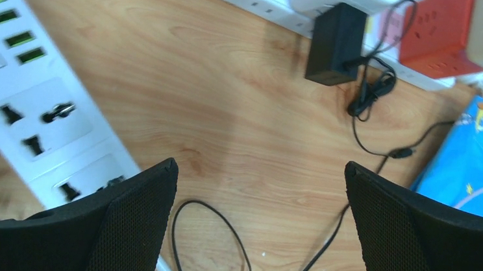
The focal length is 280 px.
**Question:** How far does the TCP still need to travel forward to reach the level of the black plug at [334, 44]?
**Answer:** 81 mm.

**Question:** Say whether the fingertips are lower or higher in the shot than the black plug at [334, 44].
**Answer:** Lower.

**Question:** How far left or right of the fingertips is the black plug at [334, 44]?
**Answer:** Right 48 mm.

